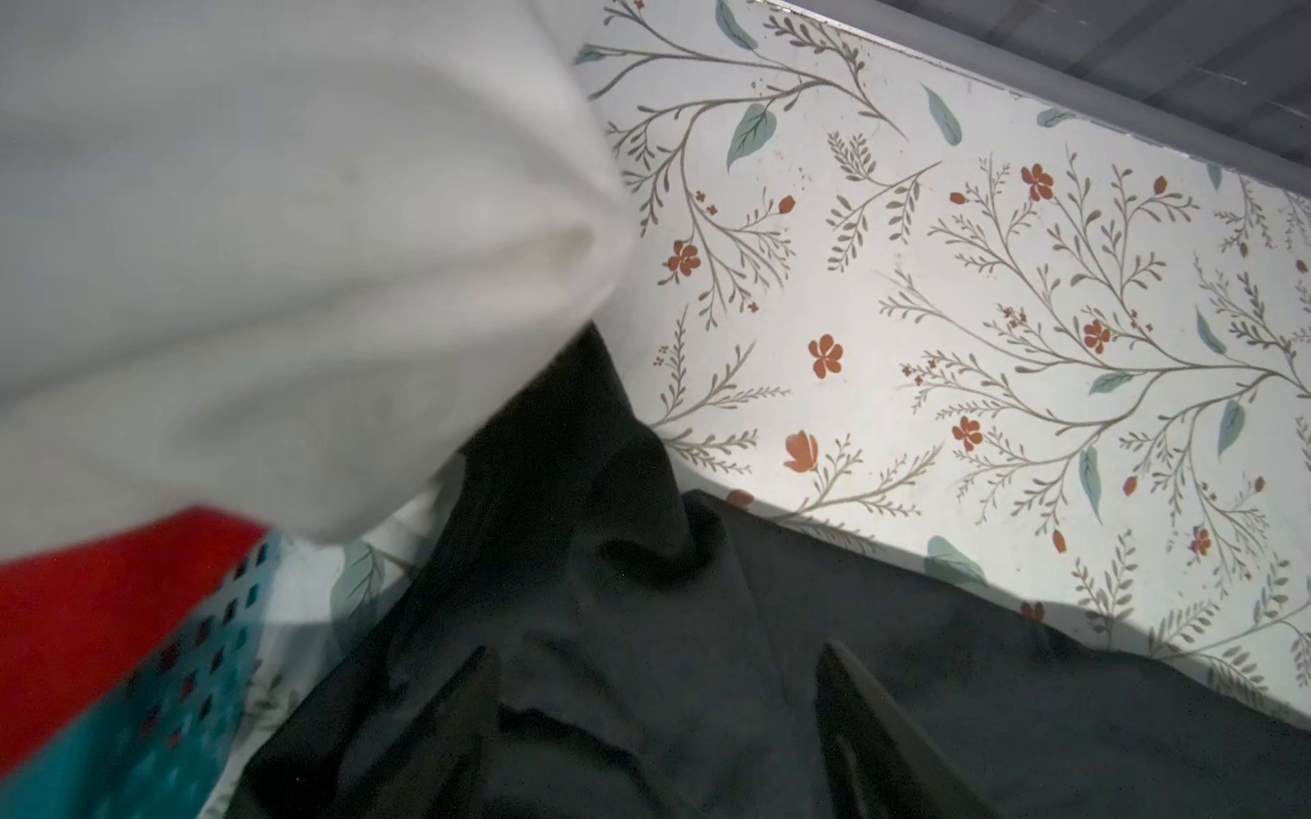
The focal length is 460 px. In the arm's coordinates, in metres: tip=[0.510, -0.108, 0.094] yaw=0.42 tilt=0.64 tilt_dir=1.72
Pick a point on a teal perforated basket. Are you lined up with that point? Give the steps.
Teal perforated basket: pixel (134, 763)
Going straight down, the gripper lands at: (611, 593)
Offset right in the image: about -0.098 m
Offset up in the image: about -0.012 m
Image right, in the arm's axes = (cos(yaw), sin(yaw)) = (cos(0.42), sin(0.42)) = (0.913, 0.408)
Image up, in the arm's axes = (-sin(yaw), cos(yaw)) = (-0.408, 0.913)
Move = offset right * image right + offset up * image up = -0.098 * (0.913, 0.408) + (-0.012) * (-0.408, 0.913) = (-0.085, -0.051) m
Goal = tip + move = (0.510, -0.108) + (-0.085, -0.051) = (0.425, -0.159) m
Distance to move = sqrt((-0.085)^2 + (-0.051)^2) = 0.099 m
Lined up (within 0.02 m)? 0.099 >= 0.02, so no
